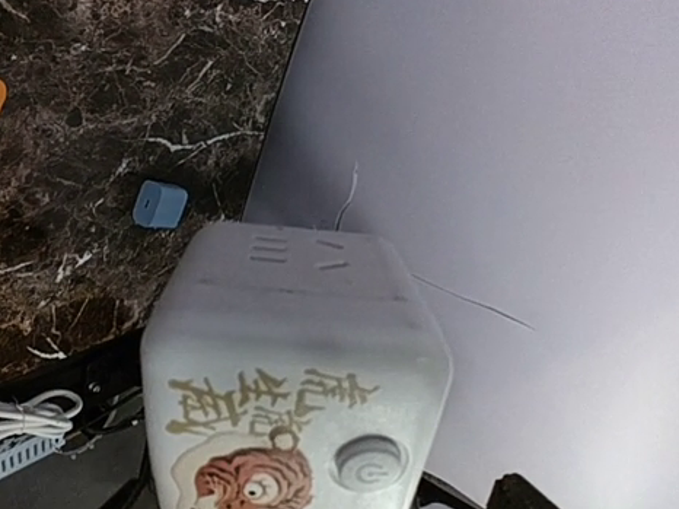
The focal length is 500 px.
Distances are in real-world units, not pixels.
pixel (191,352) to pixel (92,442) straight line: 57 cm
estimated depth of pixel (335,500): 10 cm
depth at pixel (292,296): 9 cm
sensor-to-pixel (254,35) distance: 49 cm
camera-to-pixel (327,60) distance: 64 cm
